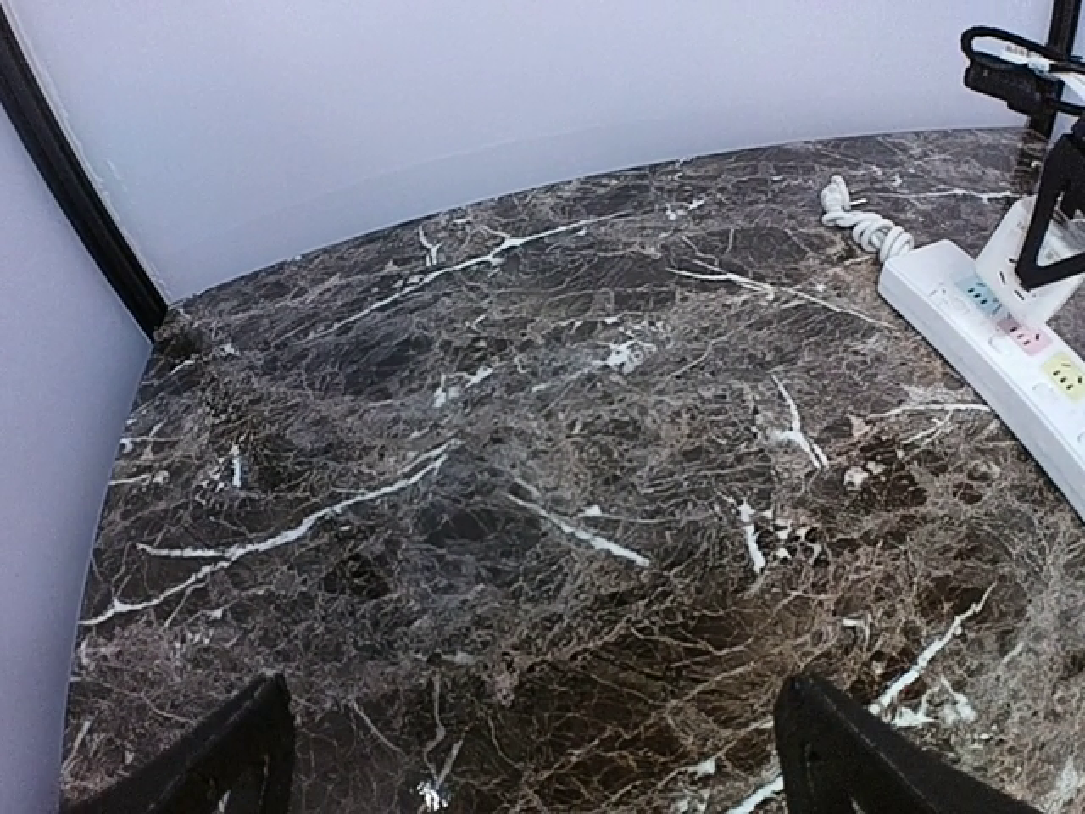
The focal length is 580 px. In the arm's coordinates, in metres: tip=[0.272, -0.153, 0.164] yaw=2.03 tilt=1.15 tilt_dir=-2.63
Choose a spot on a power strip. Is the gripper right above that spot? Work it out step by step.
Power strip: at (1023, 368)
Where the gripper would land: (589, 784)
Error right in the picture ≈ 0.283 m
Error up in the picture ≈ 0.169 m
Picture right, in the arm's axes = (cos(yaw), sin(yaw)) = (cos(2.03), sin(2.03)) = (-0.443, 0.896)
Picture up, in the arm's axes = (-sin(yaw), cos(yaw)) = (-0.896, -0.443)
Move = error right × picture right + error up × picture up = 0.283 × (-0.443, 0.896) + 0.169 × (-0.896, -0.443) = (-0.277, 0.179) m
Target = tip + move = (0.272, -0.153) + (-0.277, 0.179) = (-0.005, 0.026) m
Length of the move = √((-0.277)² + 0.179²) = 0.330 m
Lined up (within 0.02 m)? 0.330 ≥ 0.02, so no
